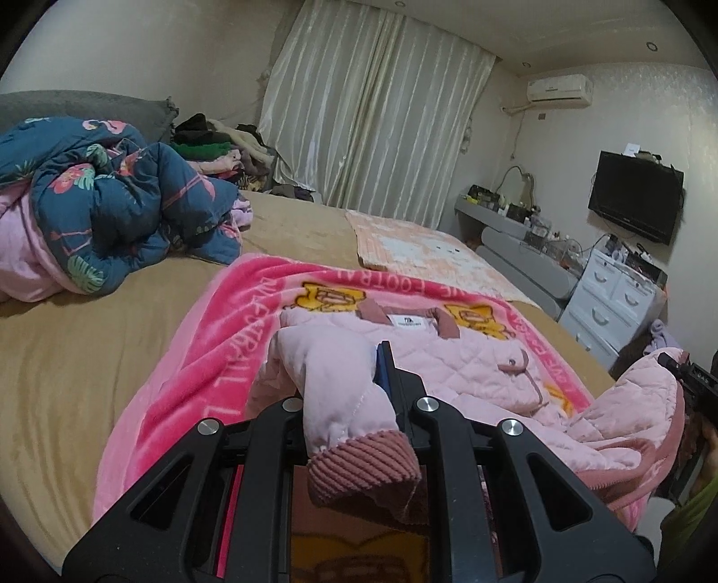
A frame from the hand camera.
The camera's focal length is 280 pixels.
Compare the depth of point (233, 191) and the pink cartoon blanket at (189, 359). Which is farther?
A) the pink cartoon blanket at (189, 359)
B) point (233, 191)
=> B
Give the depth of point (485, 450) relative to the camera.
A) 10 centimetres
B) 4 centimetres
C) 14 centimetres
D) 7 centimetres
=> D
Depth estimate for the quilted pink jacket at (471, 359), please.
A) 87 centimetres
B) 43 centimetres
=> B
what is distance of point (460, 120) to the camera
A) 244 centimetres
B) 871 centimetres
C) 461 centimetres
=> A
